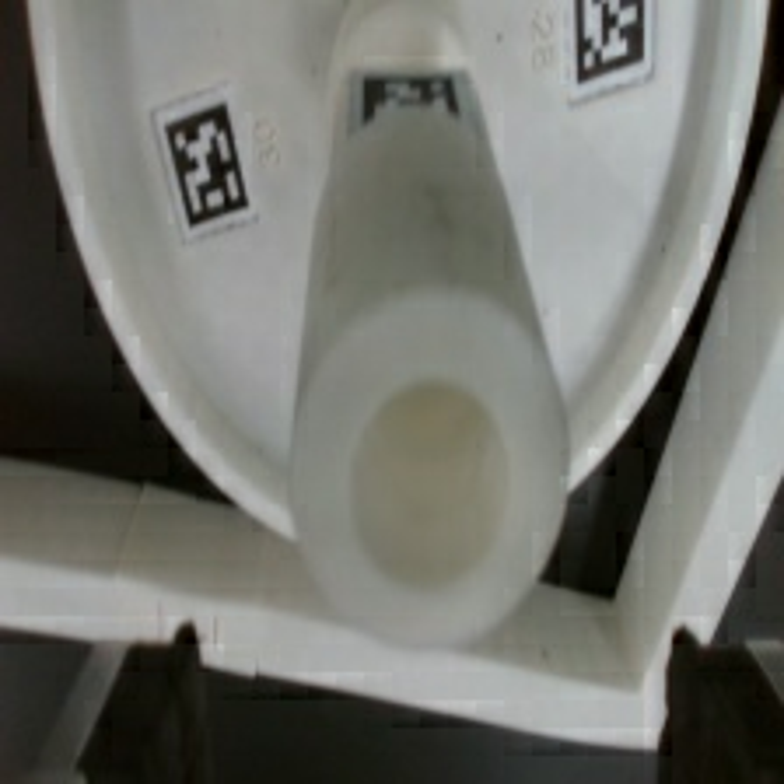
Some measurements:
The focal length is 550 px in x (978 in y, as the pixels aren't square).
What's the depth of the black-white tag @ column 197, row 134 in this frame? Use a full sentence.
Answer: The estimated depth of the black-white tag @ column 197, row 134 from the camera is 17.1 cm.
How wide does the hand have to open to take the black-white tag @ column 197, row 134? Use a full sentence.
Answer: The span of the black-white tag @ column 197, row 134 from edge to edge is 2.4 cm.
